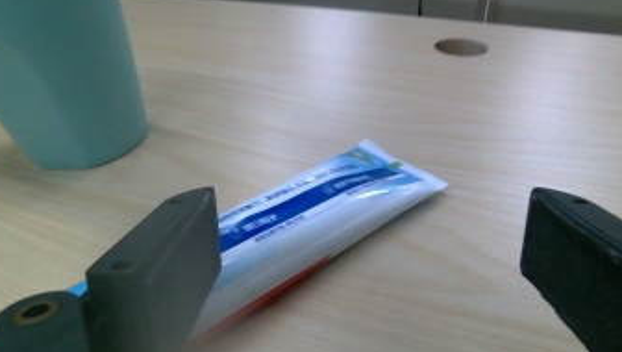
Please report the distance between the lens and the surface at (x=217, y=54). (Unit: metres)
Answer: Approximately 0.389 metres.
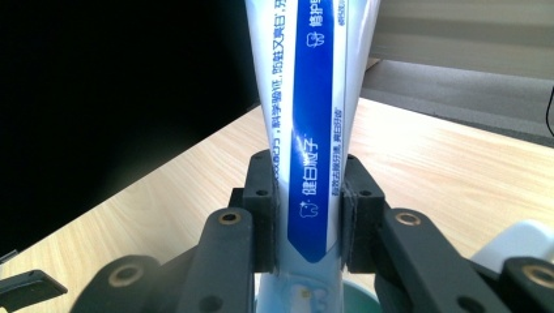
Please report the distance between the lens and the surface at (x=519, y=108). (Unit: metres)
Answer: Approximately 1.141 metres.
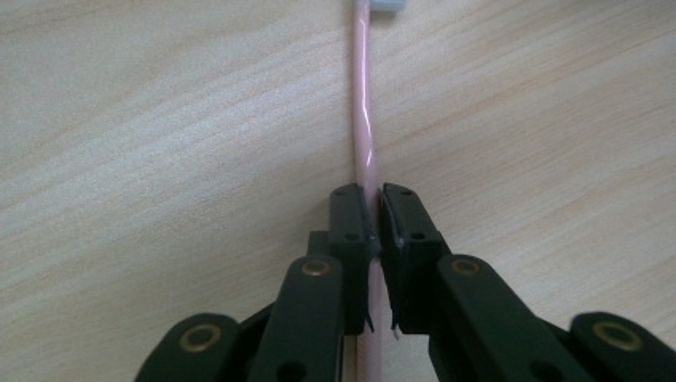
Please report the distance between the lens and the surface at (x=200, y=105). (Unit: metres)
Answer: Approximately 0.107 metres.
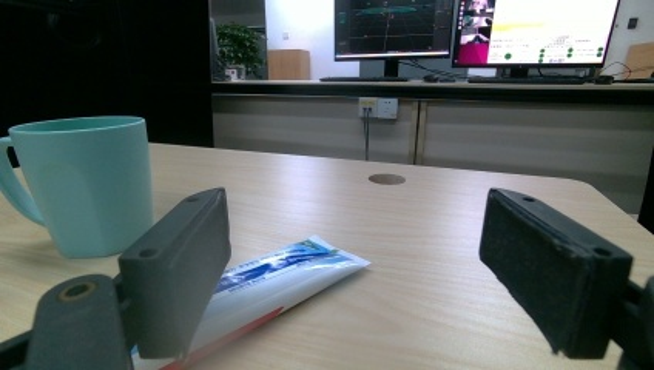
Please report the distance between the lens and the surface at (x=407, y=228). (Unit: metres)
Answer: Approximately 0.308 metres.
